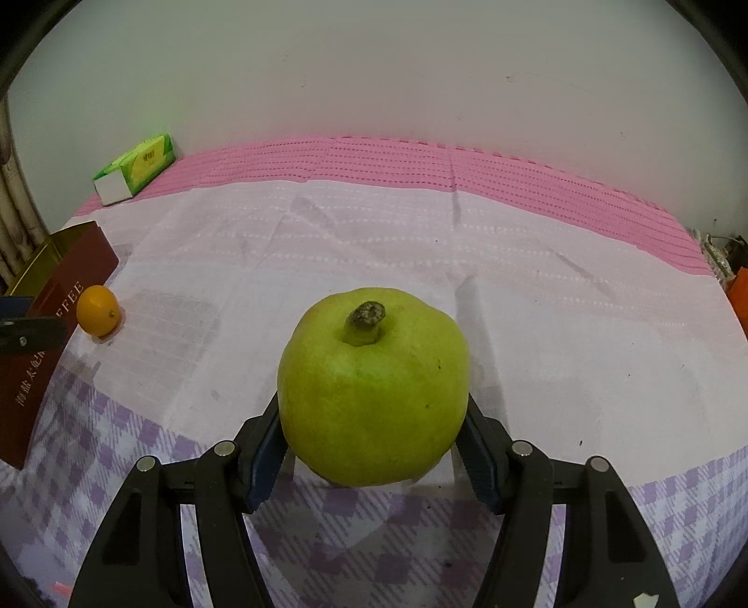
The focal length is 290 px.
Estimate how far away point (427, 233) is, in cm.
19.4
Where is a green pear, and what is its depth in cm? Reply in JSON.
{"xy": [374, 392], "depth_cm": 6.9}
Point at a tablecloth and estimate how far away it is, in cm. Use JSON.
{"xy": [538, 289], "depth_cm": 16.1}
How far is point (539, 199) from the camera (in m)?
0.246
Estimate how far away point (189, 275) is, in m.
0.172
